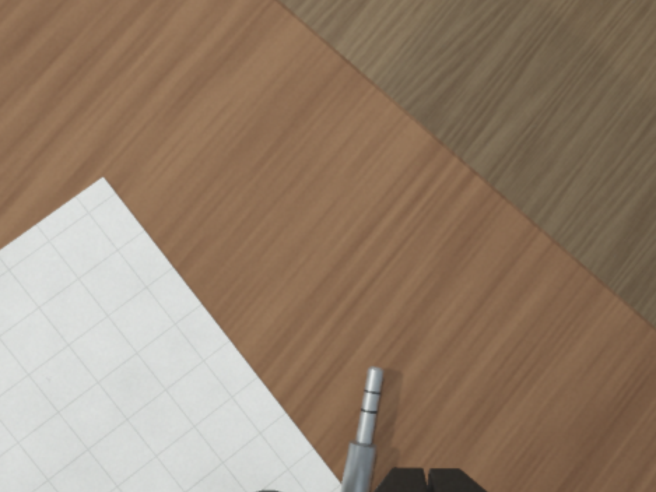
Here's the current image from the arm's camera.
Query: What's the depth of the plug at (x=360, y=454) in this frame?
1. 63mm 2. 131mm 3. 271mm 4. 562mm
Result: 3.
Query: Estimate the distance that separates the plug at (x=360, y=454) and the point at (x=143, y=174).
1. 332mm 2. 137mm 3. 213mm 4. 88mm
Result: 2.
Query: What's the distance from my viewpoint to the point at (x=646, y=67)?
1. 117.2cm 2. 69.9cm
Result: 1.
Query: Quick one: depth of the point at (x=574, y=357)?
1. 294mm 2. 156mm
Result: 1.
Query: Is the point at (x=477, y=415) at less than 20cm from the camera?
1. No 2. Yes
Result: 1.
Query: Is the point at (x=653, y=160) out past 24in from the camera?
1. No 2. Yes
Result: 2.
